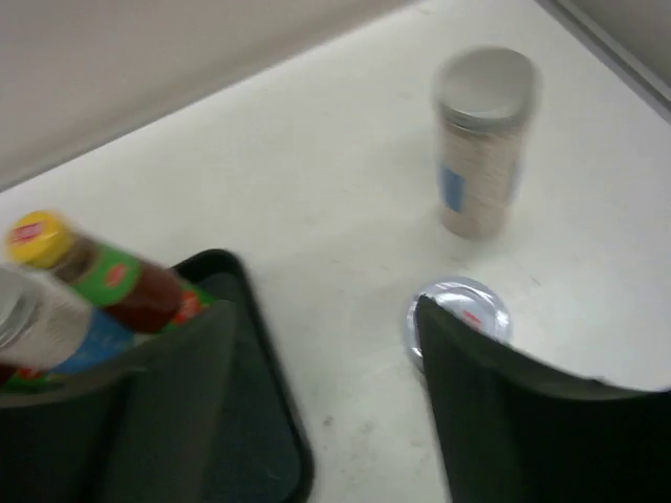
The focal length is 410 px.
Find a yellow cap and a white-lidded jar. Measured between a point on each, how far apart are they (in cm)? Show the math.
Yellow cap: at (40, 238), depth ~ 21.8 cm
White-lidded jar: at (485, 88), depth ~ 24.6 cm
Gap in the image plane ~ 26.4 cm
Depth gap = 24.6 - 21.8 = 2.8 cm
Distance = sqrt(gap in the image plane**2 + depth gap**2) = sqrt(26.4**2 + 2.8**2) = 26.5 cm
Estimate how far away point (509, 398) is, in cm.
6.6
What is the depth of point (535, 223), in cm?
35.7
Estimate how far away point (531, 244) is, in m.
0.350
